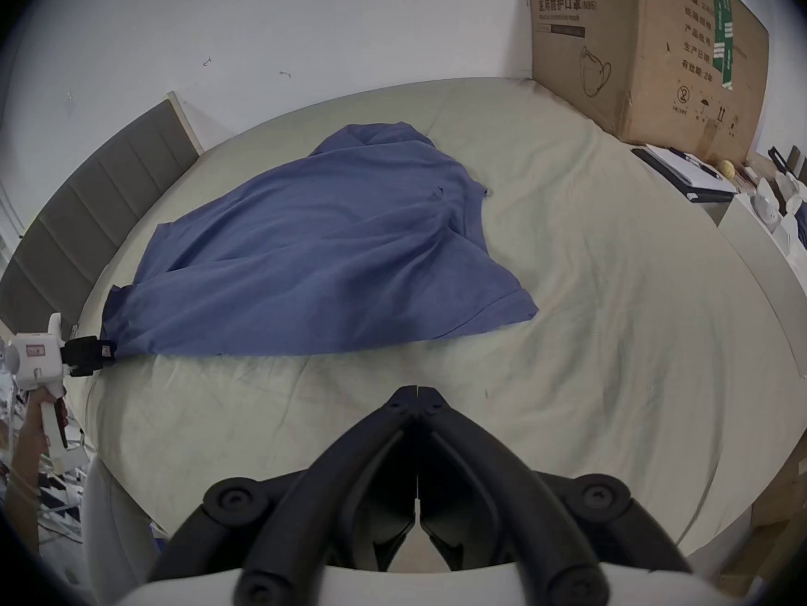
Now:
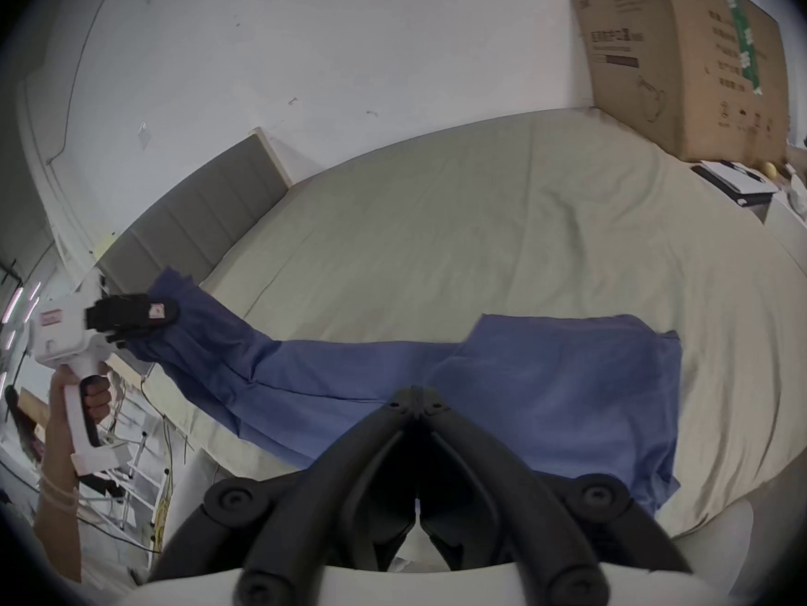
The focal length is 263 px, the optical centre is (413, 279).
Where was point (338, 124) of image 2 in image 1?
[250, 86]
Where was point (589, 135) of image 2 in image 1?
[513, 104]
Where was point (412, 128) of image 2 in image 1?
[327, 90]
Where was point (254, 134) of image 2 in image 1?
[167, 99]
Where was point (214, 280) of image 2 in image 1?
[115, 262]
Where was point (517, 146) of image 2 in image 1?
[425, 111]
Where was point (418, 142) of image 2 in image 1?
[327, 105]
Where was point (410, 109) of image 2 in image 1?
[326, 70]
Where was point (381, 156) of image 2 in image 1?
[287, 121]
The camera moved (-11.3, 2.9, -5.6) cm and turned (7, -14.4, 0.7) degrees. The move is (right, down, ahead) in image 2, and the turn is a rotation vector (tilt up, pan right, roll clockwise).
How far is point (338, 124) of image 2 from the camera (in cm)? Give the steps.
Match in image 1: (250, 86)
Lens distortion: too large to triangulate
Depth ≈ 103.7 cm
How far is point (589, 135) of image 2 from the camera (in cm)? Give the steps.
Match in image 1: (513, 104)
Lens distortion: too large to triangulate
Depth ≈ 53.4 cm
